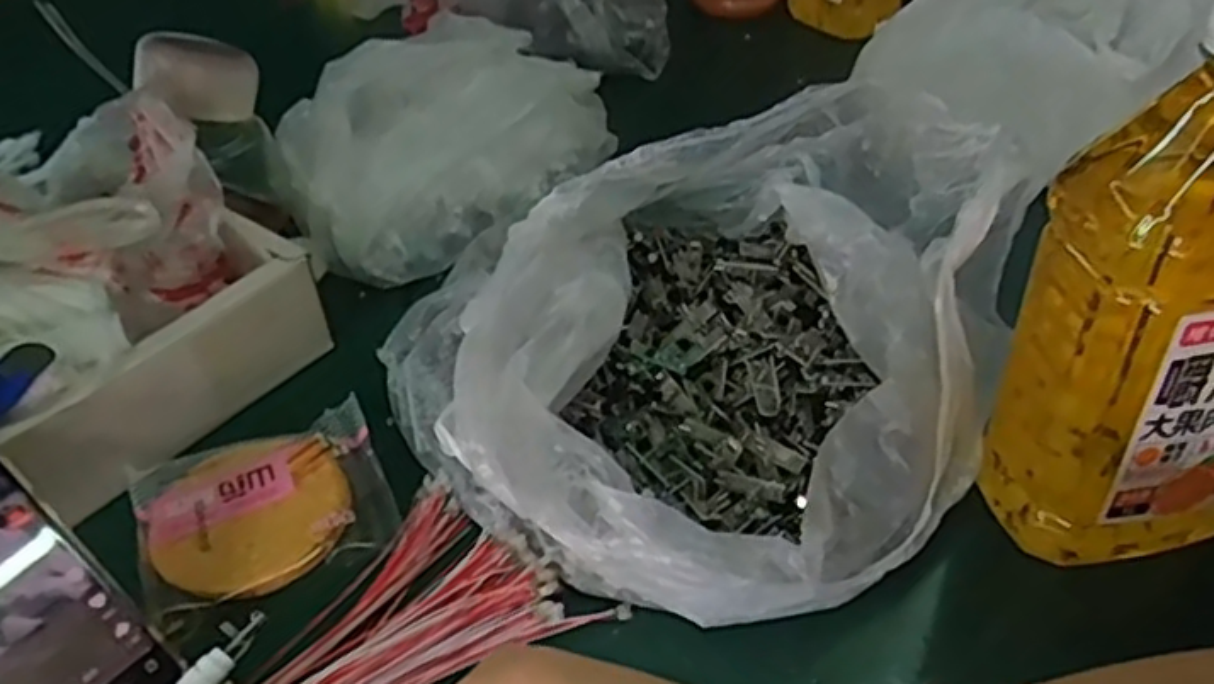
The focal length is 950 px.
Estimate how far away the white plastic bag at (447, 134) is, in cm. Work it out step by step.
Edge pixels: (321, 257), (596, 71)
Actual size ≈ 21.5 cm
Apparent size = √((596 − 321)² + (257 − 71)²) = 332 px
Depth = focal length × actual size ÷ apparent size = 950 × 21.5 ÷ 332 = 61.5 cm
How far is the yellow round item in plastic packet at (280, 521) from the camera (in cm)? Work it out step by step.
Edge pixels: (139, 560), (382, 469)
Actual size ≈ 11.6 cm
Apparent size = √((382 − 139)² + (560 − 469)²) = 259 px
Depth = focal length × actual size ÷ apparent size = 950 × 11.6 ÷ 259 = 42.5 cm
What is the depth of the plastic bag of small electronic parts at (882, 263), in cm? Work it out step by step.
Edge pixels: (380, 355), (1004, 355)
Actual size ≈ 27.4 cm
Apparent size = 1004 − 380 = 624 px
Depth = focal length × actual size ÷ apparent size = 950 × 27.4 ÷ 624 = 41.7 cm
